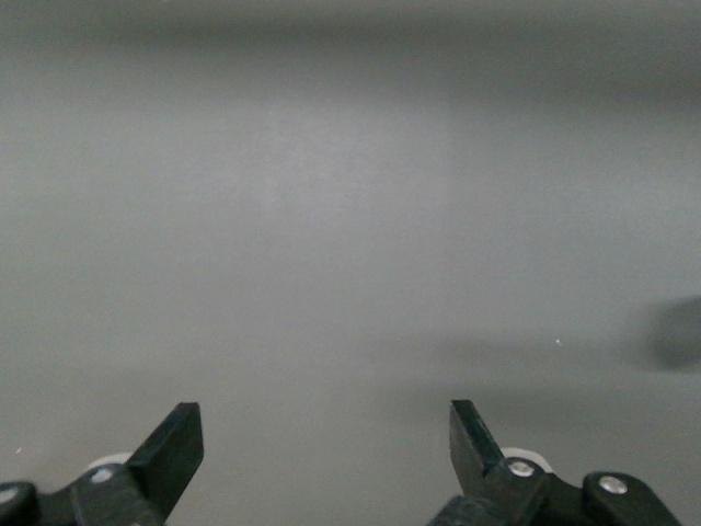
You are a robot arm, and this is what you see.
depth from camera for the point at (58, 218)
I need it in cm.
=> About 54.8 centimetres from the camera.
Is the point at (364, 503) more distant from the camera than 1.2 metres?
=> no
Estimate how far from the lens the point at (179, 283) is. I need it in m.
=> About 0.535 metres from the camera.
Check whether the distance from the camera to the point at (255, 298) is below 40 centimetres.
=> no
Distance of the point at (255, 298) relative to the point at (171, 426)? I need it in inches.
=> Just about 15.7 inches.
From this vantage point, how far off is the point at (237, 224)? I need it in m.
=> The depth is 0.522 metres.
